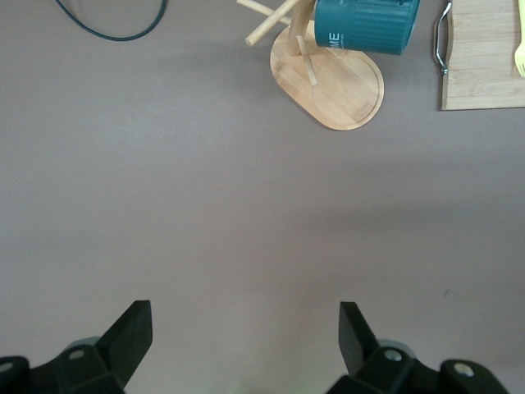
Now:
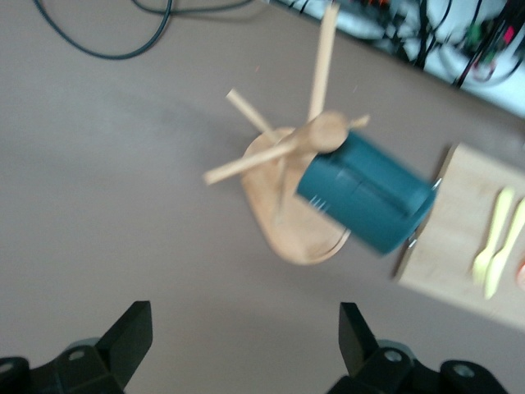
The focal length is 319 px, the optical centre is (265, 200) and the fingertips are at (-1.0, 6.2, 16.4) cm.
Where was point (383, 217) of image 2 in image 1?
[385, 16]
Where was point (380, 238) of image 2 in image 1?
[390, 35]
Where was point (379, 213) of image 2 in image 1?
[380, 15]
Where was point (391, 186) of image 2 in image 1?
out of view
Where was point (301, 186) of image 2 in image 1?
[317, 34]
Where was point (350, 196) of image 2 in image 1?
[354, 15]
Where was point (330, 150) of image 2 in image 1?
out of view
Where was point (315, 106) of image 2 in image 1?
out of view
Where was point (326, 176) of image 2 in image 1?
[331, 9]
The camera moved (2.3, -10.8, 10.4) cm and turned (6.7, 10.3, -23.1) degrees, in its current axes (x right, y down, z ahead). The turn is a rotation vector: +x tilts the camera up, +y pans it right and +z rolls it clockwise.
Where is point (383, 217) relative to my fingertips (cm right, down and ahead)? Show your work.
Same point in image 1: (385, 16)
Lens distortion: small
Corrected for the turn = (385, 16) rotated by (-6.7, -10.3, 23.1) degrees = (368, 115)
Shift in y = 115 − 217 = -102 px
Pixels from centre = 115 − 200 = -85 px
Depth = (focal length × move down − pixels from centre × move ahead) / shift = (319 × (-10.8) − (-85) × 10.4) / (-102) = (-3445.2 − (-884)) / (-102) = -2561.2 / (-102) = 25.1 cm
Right of the camera = (x − centre x) × depth / focal length = (383 − 265) × 25.1 / 319 = 9.3 cm
Down from the camera = (y − centre y) × depth / focal length = (217 − 200) × 25.1 / 319 = 1.3 cm
From the fingertips = (right, down, depth) − fingertips = (9.3, 1.3, 25.1) − (-1.0, 6.2, 16.4) = (10.3, -4.9, 8.7) cm
Between the fingers? no
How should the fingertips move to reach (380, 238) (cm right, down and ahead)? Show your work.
Same point in image 1: (390, 35)
Lens distortion: small
Corrected for the turn = (390, 35) rotated by (-6.7, -10.3, 23.1) degrees = (366, 132)
Shift in y = 132 − 238 = -106 px
Pixels from centre = 132 − 200 = -68 px
Depth = (focal length × move down − pixels from centre × move ahead) / shift = (319 × (-10.8) − (-68) × 10.4) / (-106) = (-3445.2 − (-707.2)) / (-106) = -2738 / (-106) = 25.8 cm
Right of the camera = (x − centre x) × depth / focal length = (380 − 265) × 25.8 / 319 = 9.3 cm
Down from the camera = (y − centre y) × depth / focal length = (238 − 200) × 25.8 / 319 = 3.1 cm
From the fingertips = (right, down, depth) − fingertips = (9.3, 3.1, 25.8) − (-1.0, 6.2, 16.4) = (10.3, -3.1, 9.4) cm
Between the fingers? no
